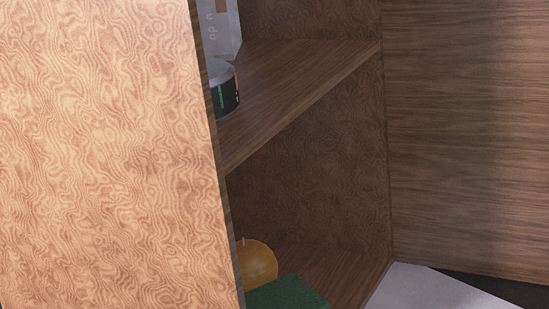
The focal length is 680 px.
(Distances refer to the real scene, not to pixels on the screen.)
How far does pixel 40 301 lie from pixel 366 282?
0.34m

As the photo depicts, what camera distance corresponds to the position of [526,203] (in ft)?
2.24

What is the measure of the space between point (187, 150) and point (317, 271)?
1.213 feet

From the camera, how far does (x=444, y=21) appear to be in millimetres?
641

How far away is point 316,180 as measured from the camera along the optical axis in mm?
783

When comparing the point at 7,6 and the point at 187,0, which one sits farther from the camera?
the point at 7,6

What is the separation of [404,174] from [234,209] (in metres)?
0.24

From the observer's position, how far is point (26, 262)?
0.60m

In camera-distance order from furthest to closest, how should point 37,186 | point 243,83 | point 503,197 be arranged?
point 503,197 > point 243,83 > point 37,186

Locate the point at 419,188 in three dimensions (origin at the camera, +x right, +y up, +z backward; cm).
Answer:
(15.5, -3.6, -72.8)

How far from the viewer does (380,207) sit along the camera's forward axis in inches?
29.74

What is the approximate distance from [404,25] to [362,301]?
0.940ft

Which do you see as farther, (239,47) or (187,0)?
(239,47)

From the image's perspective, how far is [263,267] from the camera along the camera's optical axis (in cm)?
71.4

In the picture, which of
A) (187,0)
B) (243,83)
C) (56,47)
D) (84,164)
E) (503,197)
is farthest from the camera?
(503,197)

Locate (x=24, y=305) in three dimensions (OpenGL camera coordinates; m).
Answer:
(-0.231, -0.139, -0.628)

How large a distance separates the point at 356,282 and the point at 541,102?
27.1 cm

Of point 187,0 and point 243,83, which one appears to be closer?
point 187,0

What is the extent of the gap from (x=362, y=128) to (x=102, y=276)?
31.7 centimetres

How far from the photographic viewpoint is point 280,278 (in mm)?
703

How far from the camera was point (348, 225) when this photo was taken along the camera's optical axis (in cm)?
78.8

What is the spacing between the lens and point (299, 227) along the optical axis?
82.5 cm

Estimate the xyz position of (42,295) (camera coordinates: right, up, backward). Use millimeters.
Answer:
(-206, -125, -605)
